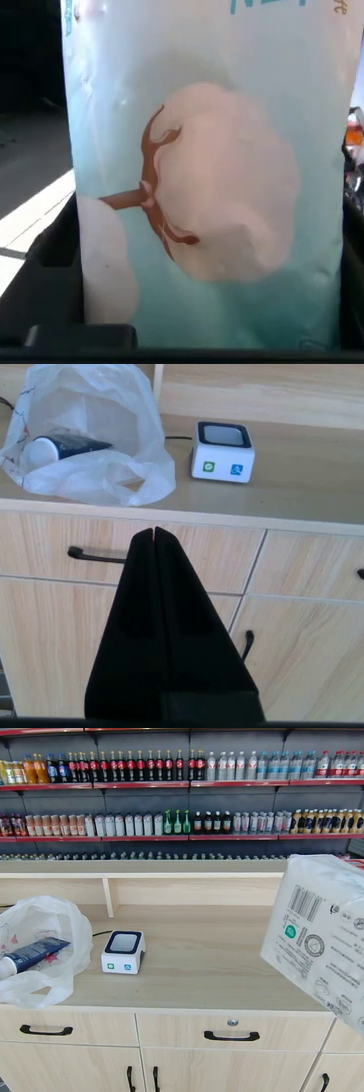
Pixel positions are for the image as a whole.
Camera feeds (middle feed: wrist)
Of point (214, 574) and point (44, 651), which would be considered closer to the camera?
point (214, 574)

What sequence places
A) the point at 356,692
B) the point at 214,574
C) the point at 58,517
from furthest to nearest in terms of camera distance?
1. the point at 356,692
2. the point at 214,574
3. the point at 58,517

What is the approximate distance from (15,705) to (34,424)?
642 millimetres

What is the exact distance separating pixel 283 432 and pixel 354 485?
272 millimetres

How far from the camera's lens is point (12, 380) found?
773 mm

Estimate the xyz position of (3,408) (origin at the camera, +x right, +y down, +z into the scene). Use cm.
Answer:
(-42.8, -33.3, 77.0)

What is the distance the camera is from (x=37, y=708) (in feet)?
2.481

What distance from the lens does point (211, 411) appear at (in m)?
0.863

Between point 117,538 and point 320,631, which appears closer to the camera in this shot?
point 117,538

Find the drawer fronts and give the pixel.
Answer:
(109, 551)

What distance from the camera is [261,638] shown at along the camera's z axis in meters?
0.647

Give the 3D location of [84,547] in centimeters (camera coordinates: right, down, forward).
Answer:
(-14.7, 0.4, 50.1)

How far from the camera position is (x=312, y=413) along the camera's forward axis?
89.1 cm

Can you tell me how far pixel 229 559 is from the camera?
533mm

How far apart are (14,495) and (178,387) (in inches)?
20.91

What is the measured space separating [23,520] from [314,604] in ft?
1.617

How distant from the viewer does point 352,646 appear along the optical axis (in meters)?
0.676

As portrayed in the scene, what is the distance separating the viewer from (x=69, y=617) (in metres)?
0.588
